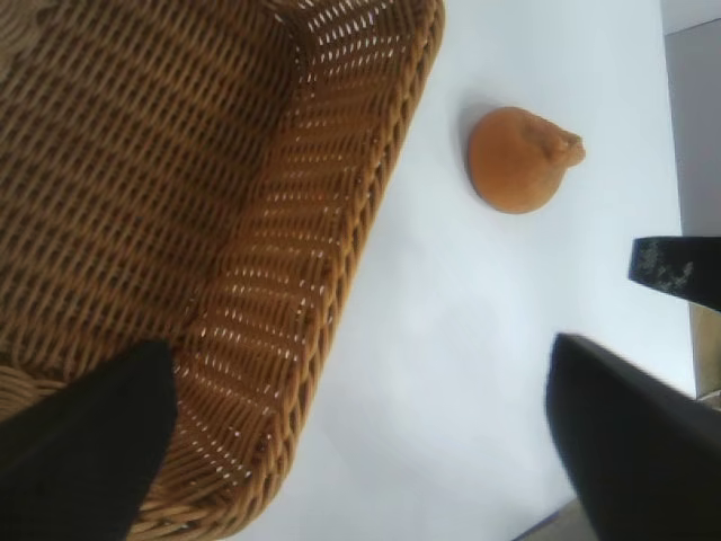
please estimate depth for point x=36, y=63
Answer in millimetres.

roughly 252 mm

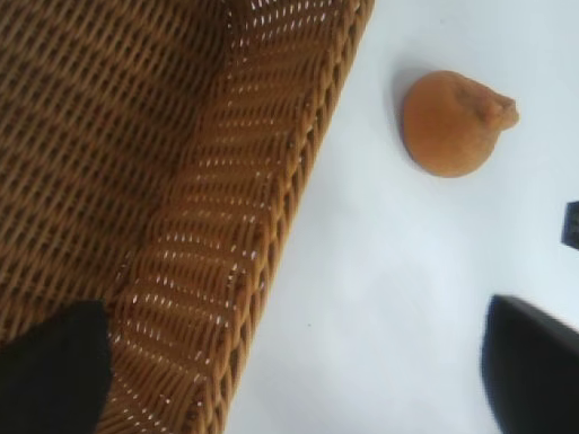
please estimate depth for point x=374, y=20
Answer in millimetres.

roughly 410 mm

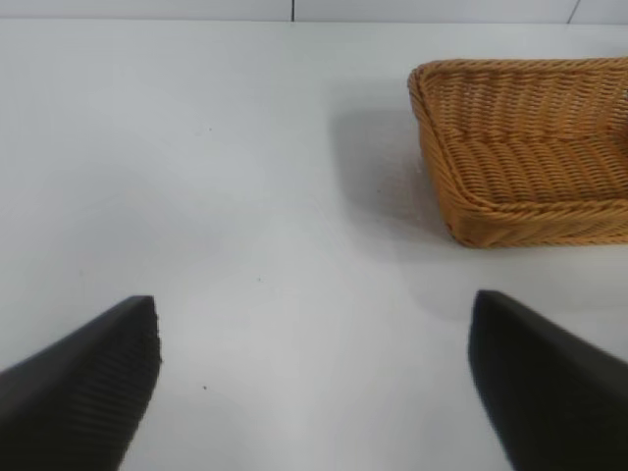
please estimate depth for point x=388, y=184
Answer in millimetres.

roughly 503 mm

